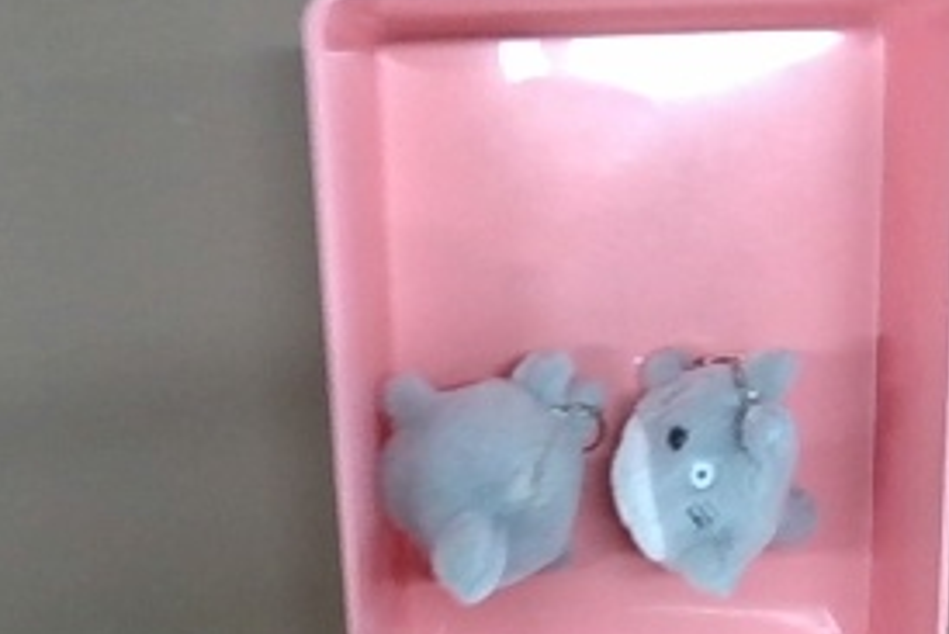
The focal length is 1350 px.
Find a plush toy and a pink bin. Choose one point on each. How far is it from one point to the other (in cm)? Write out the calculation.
Plush toy: at (483, 469), depth: about 55.3 cm
Pink bin: at (604, 168), depth: about 58.8 cm
Gap across the image: about 14.2 cm
Depth gap = 58.8 - 55.3 = 3.5 cm
Distance = sqrt(gap across the image^2 + depth gap^2) = sqrt(14.2^2 + 3.5^2) = 14.6 cm
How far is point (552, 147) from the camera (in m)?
0.59
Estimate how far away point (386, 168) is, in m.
0.59
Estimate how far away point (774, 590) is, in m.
0.64
